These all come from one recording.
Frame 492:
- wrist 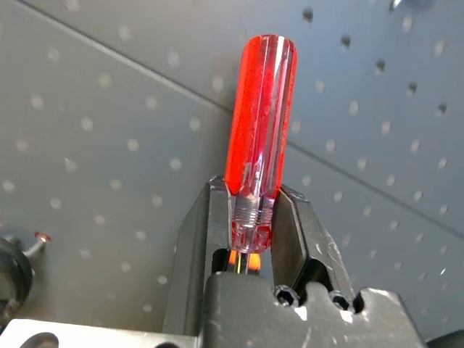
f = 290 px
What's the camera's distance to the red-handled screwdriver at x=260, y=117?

10.7 cm

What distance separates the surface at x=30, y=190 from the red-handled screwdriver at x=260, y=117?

12.8 cm

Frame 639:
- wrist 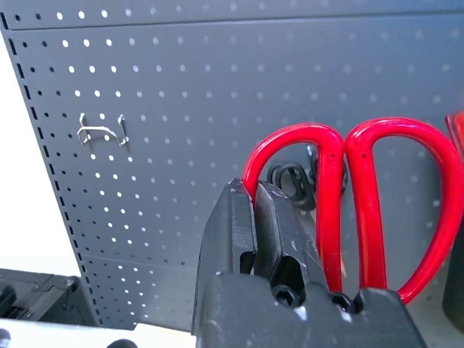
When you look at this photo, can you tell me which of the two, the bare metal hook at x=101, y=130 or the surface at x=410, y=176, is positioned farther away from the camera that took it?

the bare metal hook at x=101, y=130

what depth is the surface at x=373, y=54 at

22.3 cm

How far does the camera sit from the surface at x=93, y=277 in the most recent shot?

42.2 cm

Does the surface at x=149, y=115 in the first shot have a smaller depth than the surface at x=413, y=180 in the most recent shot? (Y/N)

Y

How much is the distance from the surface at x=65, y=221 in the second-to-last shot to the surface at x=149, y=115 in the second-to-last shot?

7.7 cm

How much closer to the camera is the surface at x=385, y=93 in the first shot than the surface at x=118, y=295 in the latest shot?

27.4 cm

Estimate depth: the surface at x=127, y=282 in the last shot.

41.2 cm

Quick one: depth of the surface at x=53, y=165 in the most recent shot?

34.3 cm

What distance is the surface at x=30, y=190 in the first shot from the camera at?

15.1 cm

